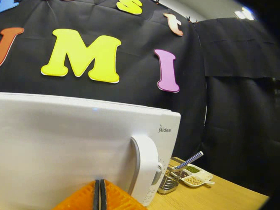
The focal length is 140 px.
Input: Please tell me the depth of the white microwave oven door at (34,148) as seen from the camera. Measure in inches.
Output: 3.6 inches
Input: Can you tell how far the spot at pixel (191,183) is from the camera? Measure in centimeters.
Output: 34.5 centimeters
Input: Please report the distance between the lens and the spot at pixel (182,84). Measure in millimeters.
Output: 796 millimeters
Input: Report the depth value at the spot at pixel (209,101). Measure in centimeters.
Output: 93.1 centimeters
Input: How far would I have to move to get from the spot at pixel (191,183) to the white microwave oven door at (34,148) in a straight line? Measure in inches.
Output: 17.5 inches
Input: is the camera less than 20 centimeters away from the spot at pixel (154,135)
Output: yes
